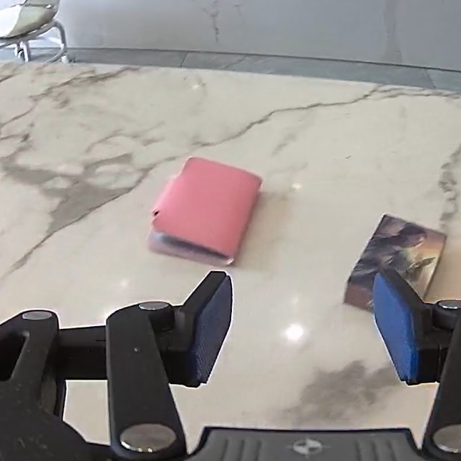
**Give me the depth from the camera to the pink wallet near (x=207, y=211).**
426 mm

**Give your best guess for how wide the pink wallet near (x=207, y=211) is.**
79 mm

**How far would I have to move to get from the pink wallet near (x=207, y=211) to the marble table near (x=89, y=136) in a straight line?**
199 mm

